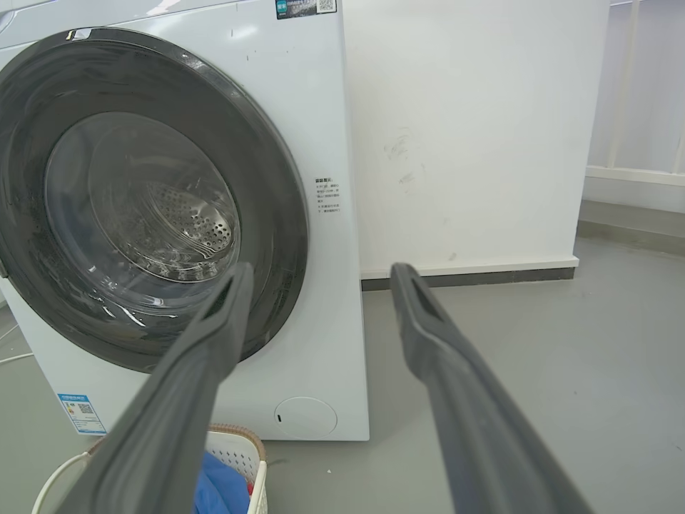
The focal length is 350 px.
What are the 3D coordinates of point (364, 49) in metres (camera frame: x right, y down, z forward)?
(0.056, -0.539, 0.913)

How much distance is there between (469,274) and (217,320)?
116.7 cm

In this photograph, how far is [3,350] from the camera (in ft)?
3.421

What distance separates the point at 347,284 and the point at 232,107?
27.6cm

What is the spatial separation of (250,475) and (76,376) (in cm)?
37.5

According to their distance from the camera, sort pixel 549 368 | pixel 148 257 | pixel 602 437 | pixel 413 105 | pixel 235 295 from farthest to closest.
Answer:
1. pixel 413 105
2. pixel 549 368
3. pixel 602 437
4. pixel 148 257
5. pixel 235 295

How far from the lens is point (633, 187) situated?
4.821ft

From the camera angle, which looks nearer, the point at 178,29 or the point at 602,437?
the point at 178,29

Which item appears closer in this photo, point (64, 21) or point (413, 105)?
point (64, 21)

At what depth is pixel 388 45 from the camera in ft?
2.978

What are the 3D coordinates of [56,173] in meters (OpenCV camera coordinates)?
(-0.415, -0.121, 0.472)

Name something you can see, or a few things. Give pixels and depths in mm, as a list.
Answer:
- basket (237, 449): 558 mm
- washing machine door (138, 203): 515 mm

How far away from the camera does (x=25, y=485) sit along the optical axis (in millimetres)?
624

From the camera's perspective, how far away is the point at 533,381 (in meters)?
0.799

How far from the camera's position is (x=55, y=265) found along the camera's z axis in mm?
508

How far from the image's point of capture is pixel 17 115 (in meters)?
0.401

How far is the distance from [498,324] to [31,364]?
4.423ft

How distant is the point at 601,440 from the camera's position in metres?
0.658
